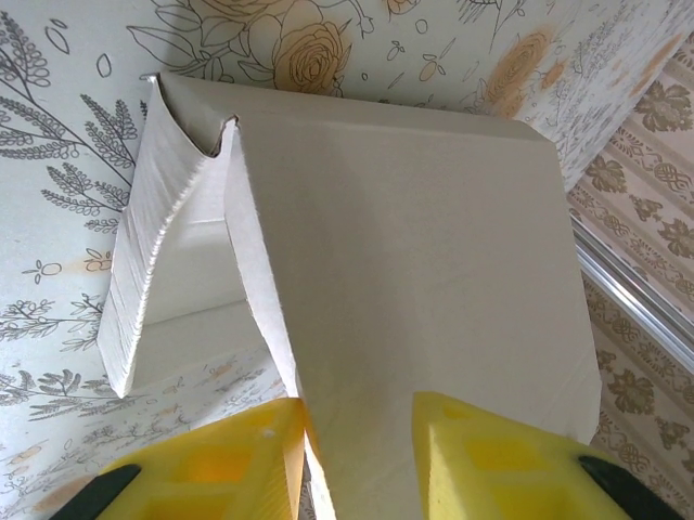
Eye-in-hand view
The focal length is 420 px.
(1) Depth order question: does the point at (389, 167) come after the point at (261, 462) going away from the camera?
Solution: Yes.
(2) Where along the depth axis is the point at (644, 27), counting from the camera?
Solution: 30.2 cm.
(3) Depth reading at the point at (472, 206)?
Solution: 14.8 cm.
(4) Estimate the distance between the camera and the point at (192, 185).
Solution: 9.8 cm.
(5) i need the depth for the point at (37, 303)
Solution: 14.1 cm.
(6) In this picture, how far from the camera is the point at (541, 44)?
Solution: 22.4 cm.
(7) The point at (389, 167) from the point at (644, 27), distance?
Solution: 30.6 cm.
